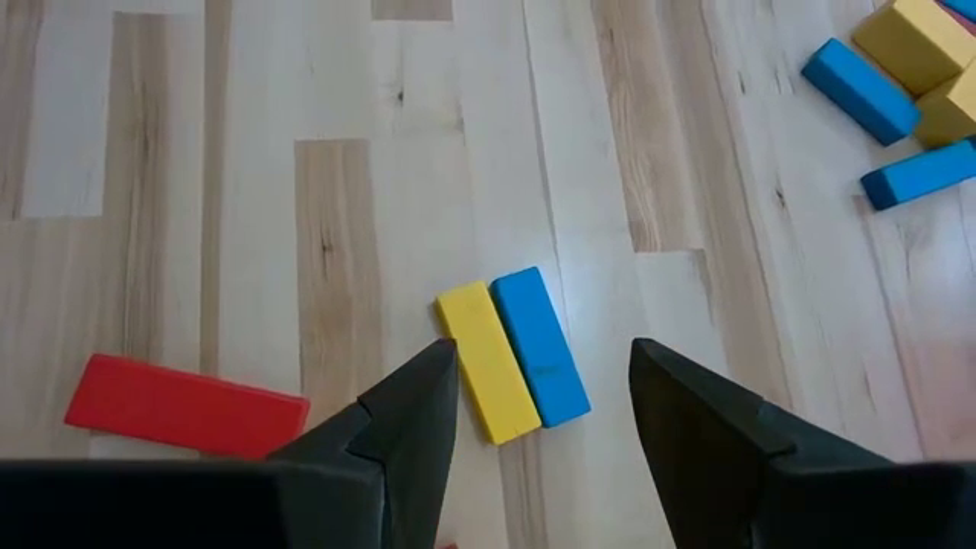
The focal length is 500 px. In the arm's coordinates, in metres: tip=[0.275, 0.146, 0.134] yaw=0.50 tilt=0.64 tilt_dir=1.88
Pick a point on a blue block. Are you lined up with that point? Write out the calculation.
Blue block: pixel (520, 295)
Spot straight below the gripper: (481, 387)
Gap right in the image ≈ 0.020 m
Gap up in the image ≈ 0.044 m
Image right, in the arm's axes = (cos(yaw), sin(yaw)) = (cos(0.50), sin(0.50)) = (0.878, 0.479)
Image up, in the arm's axes = (-sin(yaw), cos(yaw)) = (-0.479, 0.878)
Move = gap right × image right + gap up × image up = 0.020 × (0.878, 0.479) + 0.044 × (-0.479, 0.878) = (-0.004, 0.048) m
New position = tip + move = (0.275, 0.146) + (-0.004, 0.048) = (0.271, 0.194) m
Length of the move = √((-0.004)² + 0.048²) = 0.048 m
Lined up (within 0.02 m)? 0.048 ≥ 0.02, so no
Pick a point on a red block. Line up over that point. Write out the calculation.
Red block: pixel (144, 401)
Spot straight below the gripper: (481, 387)
Gap right in the image ≈ -0.141 m
Gap up in the image ≈ -0.008 m
Image right, in the arm's axes = (cos(yaw), sin(yaw)) = (cos(0.50), sin(0.50)) = (0.878, 0.479)
Image up, in the arm's axes = (-sin(yaw), cos(yaw)) = (-0.479, 0.878)
Move = gap right × image right + gap up × image up = -0.141 × (0.878, 0.479) + (-0.008) × (-0.479, 0.878) = (-0.120, -0.075) m
New position = tip + move = (0.275, 0.146) + (-0.120, -0.075) = (0.155, 0.071) m
Length of the move = √((-0.120)² + (-0.075)²) = 0.142 m
Lined up before the move (within 0.02 m)? 0.142 ≥ 0.02, so no
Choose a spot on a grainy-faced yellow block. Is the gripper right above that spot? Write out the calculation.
Grainy-faced yellow block: pixel (947, 105)
Spot straight below the gripper: (481, 387)
Gap right in the image ≈ 0.288 m
Gap up in the image ≈ 0.171 m
Image right, in the arm's axes = (cos(yaw), sin(yaw)) = (cos(0.50), sin(0.50)) = (0.878, 0.479)
Image up, in the arm's axes = (-sin(yaw), cos(yaw)) = (-0.479, 0.878)
Move = gap right × image right + gap up × image up = 0.288 × (0.878, 0.479) + 0.171 × (-0.479, 0.878) = (0.171, 0.288) m
New position = tip + move = (0.275, 0.146) + (0.171, 0.288) = (0.446, 0.434) m
Length of the move = √(0.171² + 0.288²) = 0.335 m
Lined up (within 0.02 m)? 0.335 ≥ 0.02, so no
